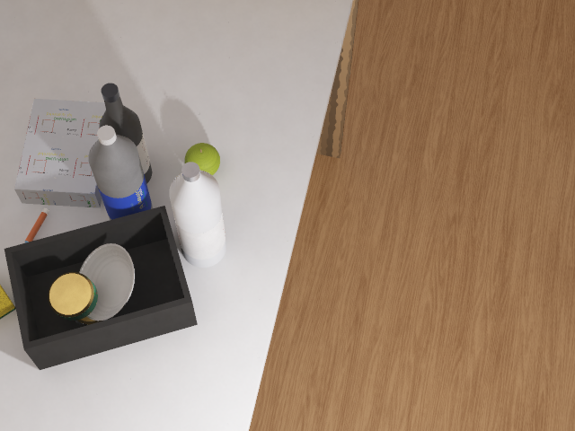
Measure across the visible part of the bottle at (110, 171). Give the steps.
Actual span ≈ 8.3 cm
Endpoints: (94, 176), (140, 163)
Span in pixels = √((140 - 94)² + (176 - 163)²) = 48 px
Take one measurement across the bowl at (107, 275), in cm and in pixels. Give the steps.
Actual span ≈ 13.4 cm
Endpoints: (102, 245), (114, 314)
Span in pixels = √((114 - 102)² + (314 - 245)²) = 70 px
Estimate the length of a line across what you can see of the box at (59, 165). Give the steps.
Actual span ≈ 22.0 cm
Endpoints: (57, 205), (63, 100)
Span in pixels = √((63 - 57)² + (205 - 100)²) = 105 px
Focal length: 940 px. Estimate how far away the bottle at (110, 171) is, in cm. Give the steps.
Distance from the camera = focal length × actual span / span in pixels = 940 × 8.3 / 48 = 162.5 cm
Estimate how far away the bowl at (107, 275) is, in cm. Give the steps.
Distance from the camera = focal length × actual span / span in pixels = 940 × 13.4 / 70 = 179.9 cm
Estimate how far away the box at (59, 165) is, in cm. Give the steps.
Distance from the camera = focal length × actual span / span in pixels = 940 × 22.0 / 105 = 197.0 cm
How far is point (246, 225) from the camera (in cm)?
187.1
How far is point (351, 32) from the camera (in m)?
2.270
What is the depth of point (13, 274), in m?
1.692
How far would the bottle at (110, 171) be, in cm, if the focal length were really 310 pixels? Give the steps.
Distance from the camera = focal length × actual span / span in pixels = 310 × 8.3 / 48 = 53.6 cm
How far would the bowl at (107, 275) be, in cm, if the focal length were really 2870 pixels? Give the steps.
Distance from the camera = focal length × actual span / span in pixels = 2870 × 13.4 / 70 = 549.4 cm
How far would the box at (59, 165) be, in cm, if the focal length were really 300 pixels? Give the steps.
Distance from the camera = focal length × actual span / span in pixels = 300 × 22.0 / 105 = 62.9 cm
